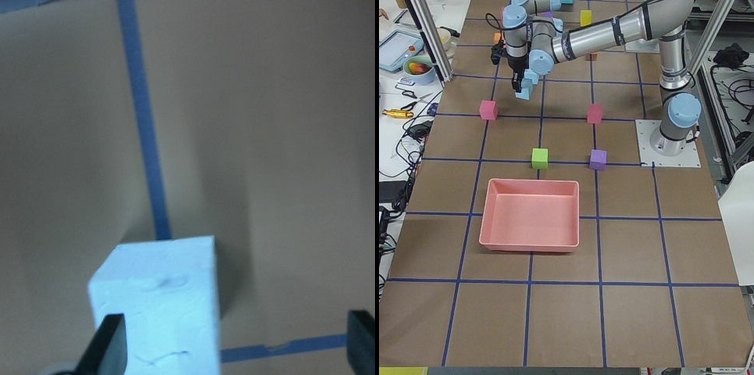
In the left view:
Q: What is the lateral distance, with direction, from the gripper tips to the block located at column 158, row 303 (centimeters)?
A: 3.5 centimeters left.
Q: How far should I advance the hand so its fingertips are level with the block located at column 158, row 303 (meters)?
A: 0.013 meters.
